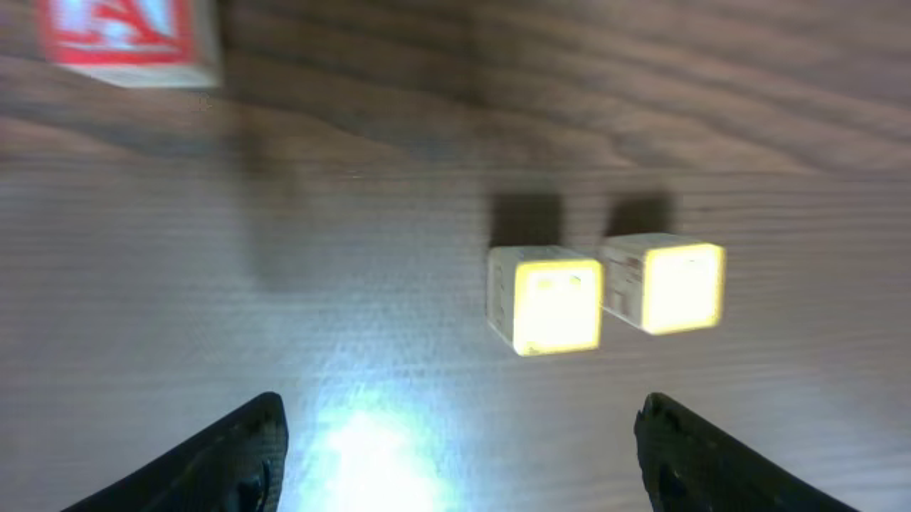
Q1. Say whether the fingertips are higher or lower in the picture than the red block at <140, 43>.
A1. Lower

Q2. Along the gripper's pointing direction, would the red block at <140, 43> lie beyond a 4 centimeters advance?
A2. Yep

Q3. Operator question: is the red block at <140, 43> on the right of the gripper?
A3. Nope

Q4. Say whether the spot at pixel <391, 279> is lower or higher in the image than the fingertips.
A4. Higher

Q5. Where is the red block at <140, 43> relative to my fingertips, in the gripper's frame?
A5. Left: 7.6 centimeters, then up: 7.0 centimeters, then forward: 5.1 centimeters

